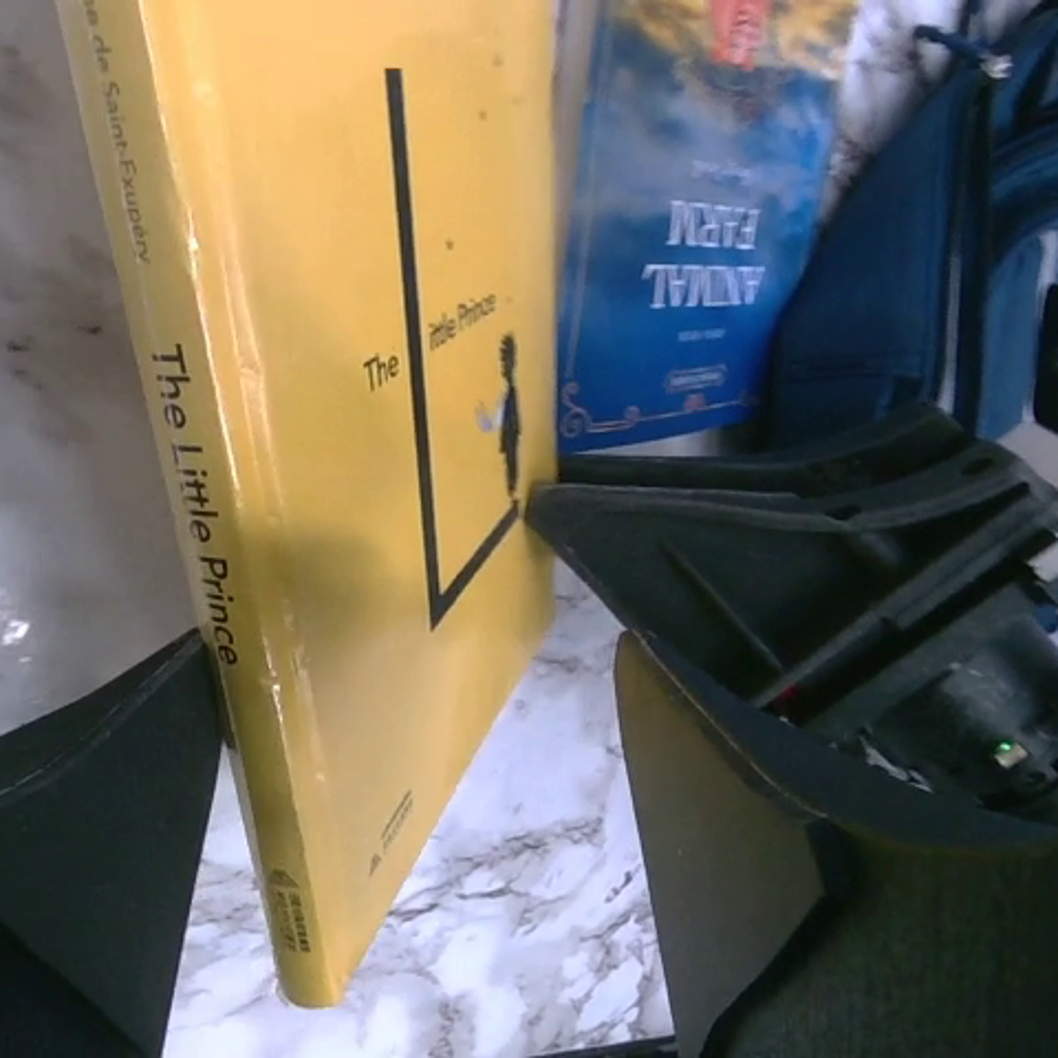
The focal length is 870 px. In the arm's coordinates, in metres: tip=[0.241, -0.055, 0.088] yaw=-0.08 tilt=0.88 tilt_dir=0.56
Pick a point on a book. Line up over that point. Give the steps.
Book: at (327, 175)
Going straight down, the gripper lands at: (369, 619)
Gap right in the image ≈ -0.002 m
Gap up in the image ≈ 0.075 m
Image right, in the arm's axes = (cos(yaw), sin(yaw)) = (cos(-0.08), sin(-0.08)) = (0.997, -0.080)
Image up, in the arm's axes = (-sin(yaw), cos(yaw)) = (0.080, 0.997)
Move = gap right × image right + gap up × image up = -0.002 × (0.997, -0.080) + 0.075 × (0.080, 0.997) = (0.004, 0.075) m
Target = tip + move = (0.241, -0.055) + (0.004, 0.075) = (0.245, 0.020) m
Length of the move = √(0.004² + 0.075²) = 0.075 m
Lined up already (within 0.02 m)? 0.075 ≥ 0.02, so no
